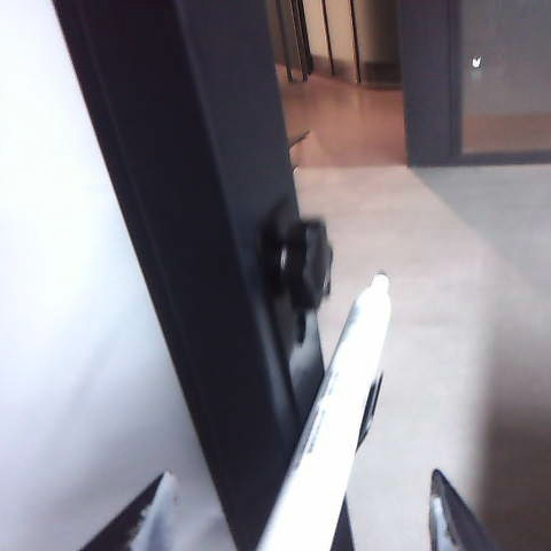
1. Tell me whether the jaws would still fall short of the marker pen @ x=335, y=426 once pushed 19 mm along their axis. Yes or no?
yes
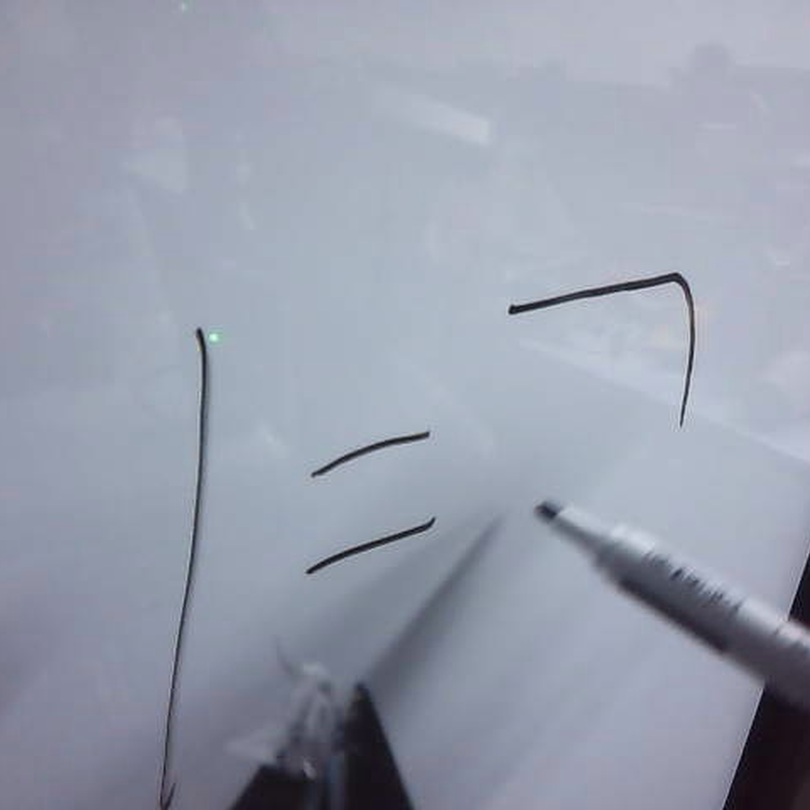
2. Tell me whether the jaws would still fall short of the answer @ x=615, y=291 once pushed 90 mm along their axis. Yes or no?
yes
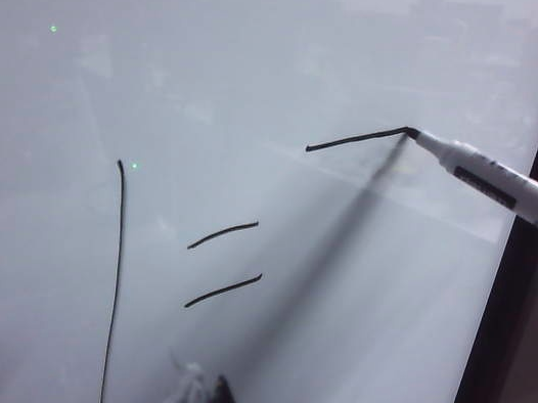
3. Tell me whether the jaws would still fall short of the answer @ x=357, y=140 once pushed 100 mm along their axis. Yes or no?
yes
